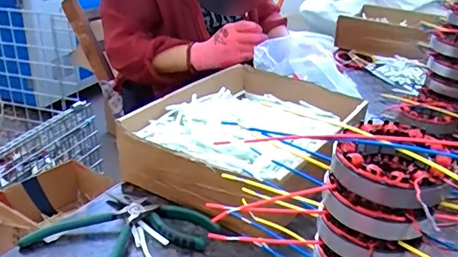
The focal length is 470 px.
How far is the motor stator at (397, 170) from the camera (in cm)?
35.6
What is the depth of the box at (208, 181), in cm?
68.8
